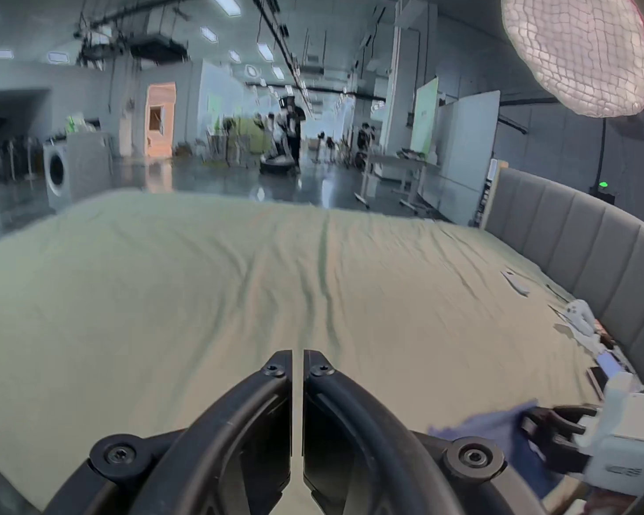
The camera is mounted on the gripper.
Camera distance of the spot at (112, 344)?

0.26 metres.

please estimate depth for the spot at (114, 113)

4.39 metres.

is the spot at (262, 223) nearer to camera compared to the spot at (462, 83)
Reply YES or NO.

YES.

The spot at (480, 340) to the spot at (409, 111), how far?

6.02 metres.

